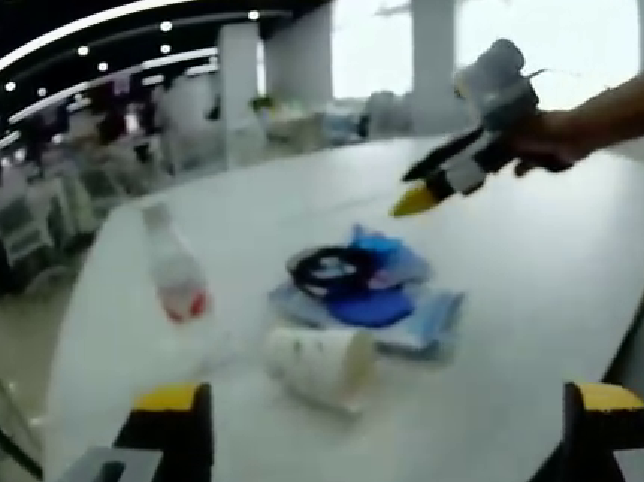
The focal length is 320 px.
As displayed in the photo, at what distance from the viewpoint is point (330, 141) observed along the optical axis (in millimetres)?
3190

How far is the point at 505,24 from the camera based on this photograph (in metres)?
1.956

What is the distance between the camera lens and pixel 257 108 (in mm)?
3521

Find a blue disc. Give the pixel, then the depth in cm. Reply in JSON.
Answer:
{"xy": [366, 305], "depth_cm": 35.4}

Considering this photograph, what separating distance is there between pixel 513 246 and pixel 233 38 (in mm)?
6075

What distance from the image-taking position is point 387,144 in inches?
52.63

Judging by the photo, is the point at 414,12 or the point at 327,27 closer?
the point at 414,12

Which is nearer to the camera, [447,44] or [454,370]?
[454,370]

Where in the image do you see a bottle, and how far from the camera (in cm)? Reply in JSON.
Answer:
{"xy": [177, 266], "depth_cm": 26.3}

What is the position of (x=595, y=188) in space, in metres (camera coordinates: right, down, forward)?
(0.811, -0.175, 0.686)

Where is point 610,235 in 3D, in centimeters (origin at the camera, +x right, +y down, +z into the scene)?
(56.5, -2.0, 43.7)

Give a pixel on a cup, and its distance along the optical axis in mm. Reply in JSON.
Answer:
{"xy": [324, 360], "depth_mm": 228}

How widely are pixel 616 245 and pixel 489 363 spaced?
0.421m

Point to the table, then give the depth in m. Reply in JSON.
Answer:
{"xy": [537, 293], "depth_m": 0.339}

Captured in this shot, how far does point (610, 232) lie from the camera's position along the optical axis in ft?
1.472

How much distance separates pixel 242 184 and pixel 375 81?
3.517 m

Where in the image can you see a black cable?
[330, 269]

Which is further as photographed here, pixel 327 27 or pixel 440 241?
pixel 327 27

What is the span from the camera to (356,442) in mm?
215

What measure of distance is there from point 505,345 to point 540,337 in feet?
0.148

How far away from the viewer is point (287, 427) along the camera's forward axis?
235 millimetres

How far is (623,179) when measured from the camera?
776 mm
